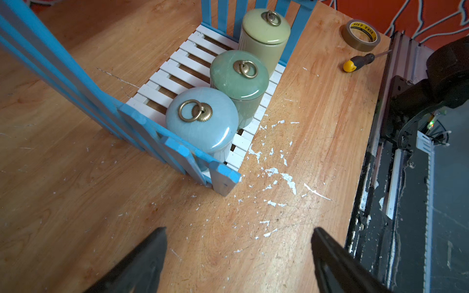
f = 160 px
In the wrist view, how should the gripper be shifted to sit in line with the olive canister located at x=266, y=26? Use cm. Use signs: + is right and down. (+4.4, -12.1)
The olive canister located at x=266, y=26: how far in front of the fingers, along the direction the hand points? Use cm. 23.0
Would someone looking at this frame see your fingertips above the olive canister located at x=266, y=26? no
